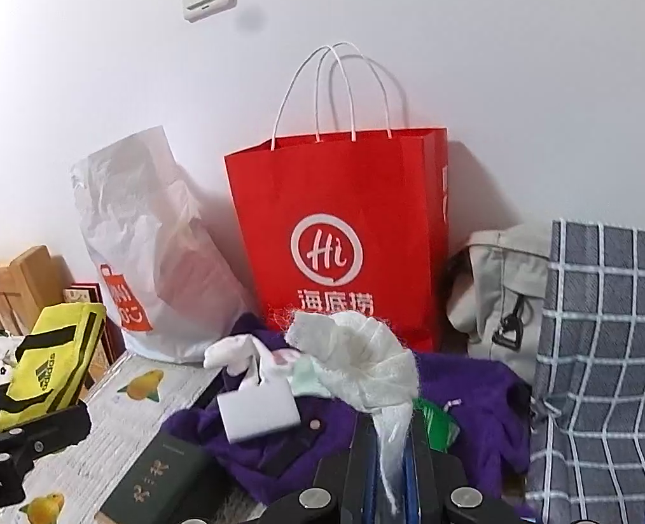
Query: The white Miniso bag at x=152, y=257 to the spot at pixel x=523, y=180, how far? Measure in cm. Round it. Leave out the unit.
Result: 46
Query: Where along the depth axis is the grey checked cushion at x=642, y=371, counting from the camera? Measure in cm. Round it. Leave out the unit.
Result: 27
Query: depth of the crumpled white plastic bag at x=363, y=359
Measure in cm. Round it. Leave out the unit.
Result: 12
Query: Is the spot at pixel x=395, y=438 further back in the scene than the beige bag at x=502, y=282? Reply YES or NO.
Result: NO
Query: Depth to the white Miniso bag at x=152, y=257, please. Measure in cm. Round it. Leave out the unit.
Result: 44
Query: What's the camera's distance to the purple garment at x=471, y=404? Measure in cm. Round it. Leave out the unit.
Result: 37
Query: How far back from the lens is the red paper bag at x=343, y=244? Measure in cm. Round it. Leave out the unit.
Result: 42
